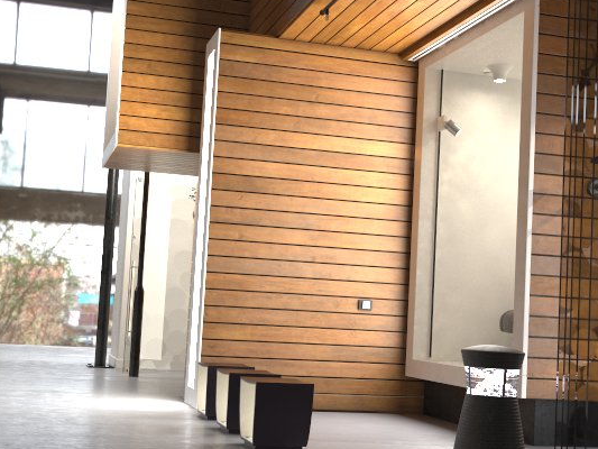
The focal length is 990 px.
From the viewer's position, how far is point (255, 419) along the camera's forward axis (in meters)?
5.60

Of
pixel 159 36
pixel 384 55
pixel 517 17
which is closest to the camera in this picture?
pixel 517 17

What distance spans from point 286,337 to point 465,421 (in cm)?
403

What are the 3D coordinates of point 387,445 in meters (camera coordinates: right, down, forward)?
(0.56, 1.38, 6.22)

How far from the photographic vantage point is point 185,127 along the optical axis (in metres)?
9.21

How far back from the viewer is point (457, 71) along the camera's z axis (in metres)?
8.47

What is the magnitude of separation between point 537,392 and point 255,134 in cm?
316

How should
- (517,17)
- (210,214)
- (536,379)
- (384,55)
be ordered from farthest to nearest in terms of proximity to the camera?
1. (384,55)
2. (210,214)
3. (517,17)
4. (536,379)

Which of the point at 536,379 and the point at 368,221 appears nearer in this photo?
the point at 536,379

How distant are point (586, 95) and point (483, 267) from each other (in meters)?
4.55

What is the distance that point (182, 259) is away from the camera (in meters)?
12.4

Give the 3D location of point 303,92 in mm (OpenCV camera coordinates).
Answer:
(38, -1100, 8302)

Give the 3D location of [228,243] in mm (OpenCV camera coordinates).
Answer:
(-571, 150, 8033)

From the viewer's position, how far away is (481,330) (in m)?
8.38

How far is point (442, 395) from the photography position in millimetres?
8026

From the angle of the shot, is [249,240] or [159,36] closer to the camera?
[249,240]

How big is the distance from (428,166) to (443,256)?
0.77 metres

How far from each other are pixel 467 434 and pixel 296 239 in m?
4.19

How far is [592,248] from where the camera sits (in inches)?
151

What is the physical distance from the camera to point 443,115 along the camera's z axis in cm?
843

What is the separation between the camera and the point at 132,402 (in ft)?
26.6

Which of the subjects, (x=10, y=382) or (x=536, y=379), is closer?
(x=536, y=379)

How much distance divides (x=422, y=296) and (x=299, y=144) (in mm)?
1631
